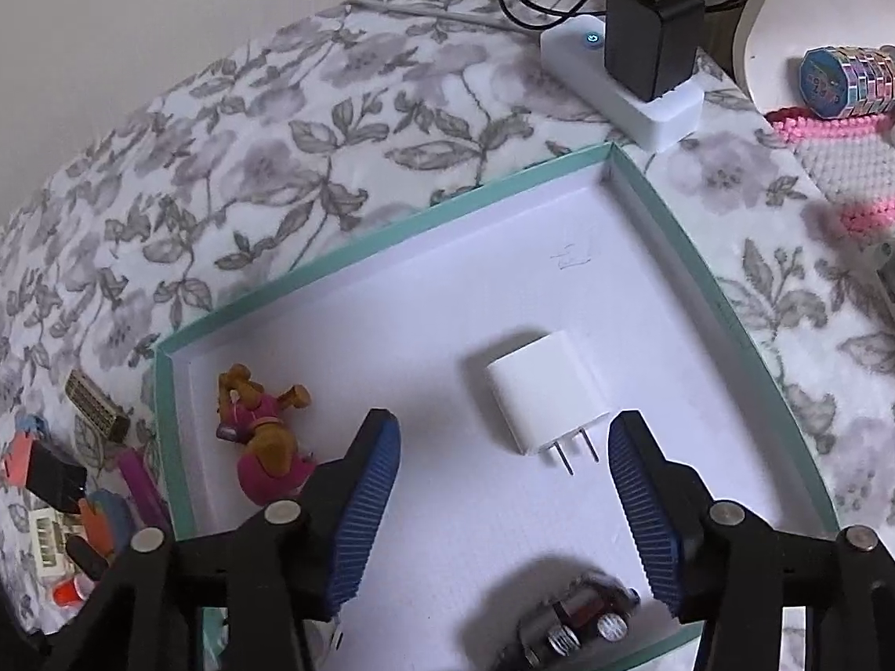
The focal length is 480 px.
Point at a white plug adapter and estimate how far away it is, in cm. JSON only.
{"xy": [546, 392], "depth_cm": 20.0}
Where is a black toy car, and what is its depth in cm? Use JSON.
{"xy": [562, 635], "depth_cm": 15.3}
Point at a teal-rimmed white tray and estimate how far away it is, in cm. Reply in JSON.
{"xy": [687, 251], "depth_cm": 22.3}
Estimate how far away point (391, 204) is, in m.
0.290
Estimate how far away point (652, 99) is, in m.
0.258
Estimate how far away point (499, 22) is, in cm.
35.2
